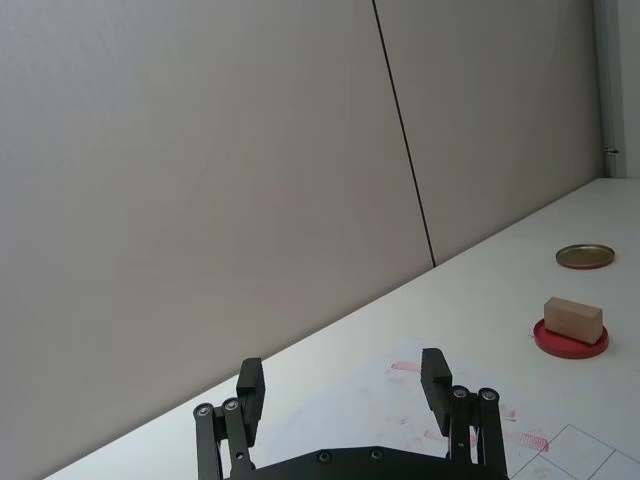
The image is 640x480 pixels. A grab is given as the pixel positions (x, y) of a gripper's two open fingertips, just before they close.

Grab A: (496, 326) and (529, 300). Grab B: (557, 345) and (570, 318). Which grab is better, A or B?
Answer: B

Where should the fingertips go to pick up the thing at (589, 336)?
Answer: [[526, 322], [618, 341]]

